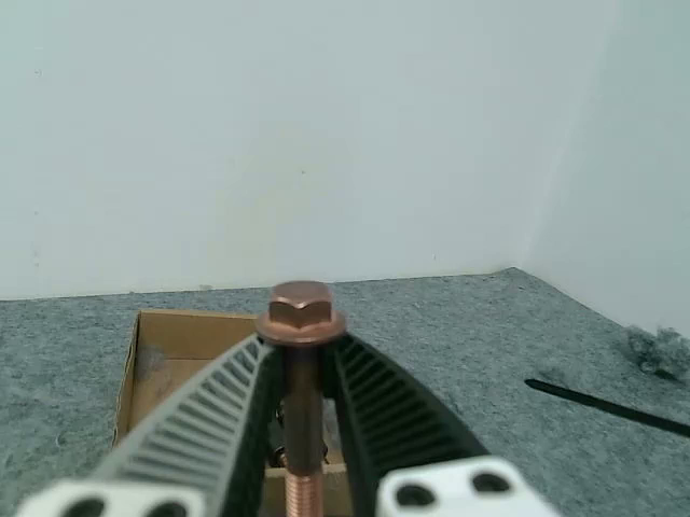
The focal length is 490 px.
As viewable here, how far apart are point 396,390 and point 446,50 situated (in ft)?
1.75

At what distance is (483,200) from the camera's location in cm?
68.6

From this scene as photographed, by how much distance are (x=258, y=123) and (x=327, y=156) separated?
0.286ft

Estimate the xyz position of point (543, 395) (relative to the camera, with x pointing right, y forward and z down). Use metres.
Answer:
(0.186, 0.453, 0.127)

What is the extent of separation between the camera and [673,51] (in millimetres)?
600

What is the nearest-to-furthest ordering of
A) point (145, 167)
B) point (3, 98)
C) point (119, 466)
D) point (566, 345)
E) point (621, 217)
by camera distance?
point (119, 466)
point (3, 98)
point (145, 167)
point (566, 345)
point (621, 217)

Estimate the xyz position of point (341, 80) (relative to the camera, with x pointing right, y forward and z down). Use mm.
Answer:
(-2, 492, -181)

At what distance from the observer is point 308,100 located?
1.576ft

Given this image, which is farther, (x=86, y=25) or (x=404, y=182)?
(x=404, y=182)

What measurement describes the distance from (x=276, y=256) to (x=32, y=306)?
0.750 feet

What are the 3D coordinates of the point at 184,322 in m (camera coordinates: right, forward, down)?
(-0.115, 0.353, 0.046)

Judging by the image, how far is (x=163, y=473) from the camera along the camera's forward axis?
7.7 centimetres

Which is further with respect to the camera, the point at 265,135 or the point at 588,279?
the point at 588,279

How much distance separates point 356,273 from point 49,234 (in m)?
0.33

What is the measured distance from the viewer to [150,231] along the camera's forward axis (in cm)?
44.5

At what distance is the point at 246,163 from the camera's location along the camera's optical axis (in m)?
0.47

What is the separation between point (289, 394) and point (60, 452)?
0.756ft

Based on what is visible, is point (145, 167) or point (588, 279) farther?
point (588, 279)

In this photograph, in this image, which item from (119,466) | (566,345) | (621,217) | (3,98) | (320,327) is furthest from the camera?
(621,217)

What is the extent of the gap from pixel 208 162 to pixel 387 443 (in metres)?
0.41

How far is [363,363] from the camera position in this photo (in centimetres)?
10.4

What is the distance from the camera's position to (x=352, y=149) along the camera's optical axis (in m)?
0.53

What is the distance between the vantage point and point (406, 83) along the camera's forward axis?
21.09 inches
